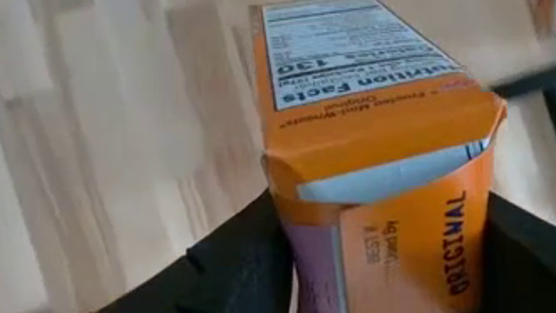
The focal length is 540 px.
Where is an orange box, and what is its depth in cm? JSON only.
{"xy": [380, 119], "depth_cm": 8.1}
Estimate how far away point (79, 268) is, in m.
0.376
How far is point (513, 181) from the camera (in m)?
0.446
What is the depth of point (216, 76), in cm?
40.6
